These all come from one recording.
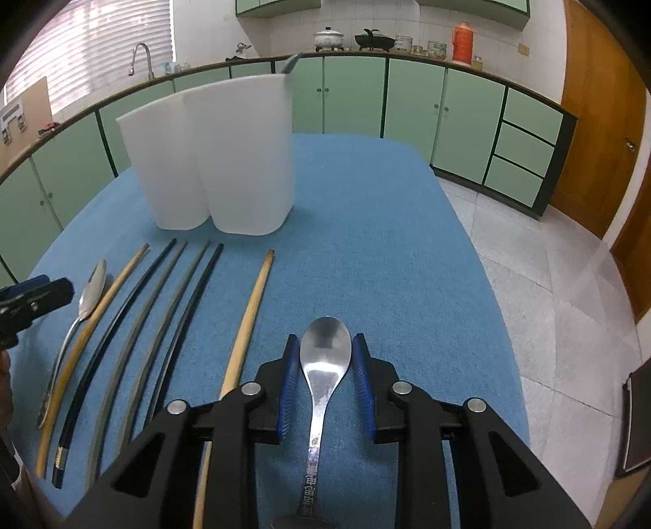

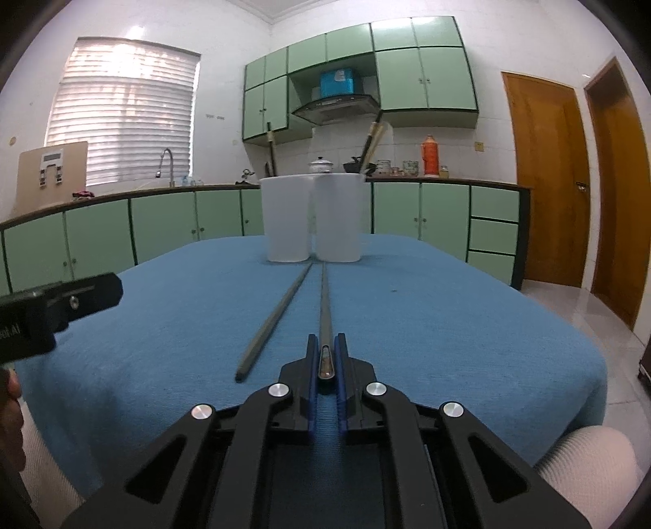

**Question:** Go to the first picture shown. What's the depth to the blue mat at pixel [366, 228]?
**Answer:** approx. 19.8 centimeters

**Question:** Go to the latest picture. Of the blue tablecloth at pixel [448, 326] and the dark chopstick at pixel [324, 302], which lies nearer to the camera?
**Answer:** the blue tablecloth

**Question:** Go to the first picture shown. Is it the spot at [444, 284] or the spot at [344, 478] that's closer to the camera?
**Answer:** the spot at [344, 478]

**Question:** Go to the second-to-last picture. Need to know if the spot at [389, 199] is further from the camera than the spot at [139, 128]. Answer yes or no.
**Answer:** yes

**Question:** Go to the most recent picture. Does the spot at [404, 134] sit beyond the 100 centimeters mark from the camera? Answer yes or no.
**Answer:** yes

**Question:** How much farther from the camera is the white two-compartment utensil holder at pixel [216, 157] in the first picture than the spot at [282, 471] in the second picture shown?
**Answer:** 7.7 centimeters

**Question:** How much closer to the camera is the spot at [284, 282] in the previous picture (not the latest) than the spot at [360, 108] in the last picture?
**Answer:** 174.2 centimeters

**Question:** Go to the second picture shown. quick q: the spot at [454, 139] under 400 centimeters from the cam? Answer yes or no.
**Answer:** yes

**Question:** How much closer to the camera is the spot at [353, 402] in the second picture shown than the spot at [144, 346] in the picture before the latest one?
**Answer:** 5.2 centimeters

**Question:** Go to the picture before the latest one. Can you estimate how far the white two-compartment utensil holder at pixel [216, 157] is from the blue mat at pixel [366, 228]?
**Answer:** approx. 12.7 centimeters

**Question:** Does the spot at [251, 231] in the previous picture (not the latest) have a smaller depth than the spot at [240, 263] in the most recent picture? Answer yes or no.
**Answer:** yes

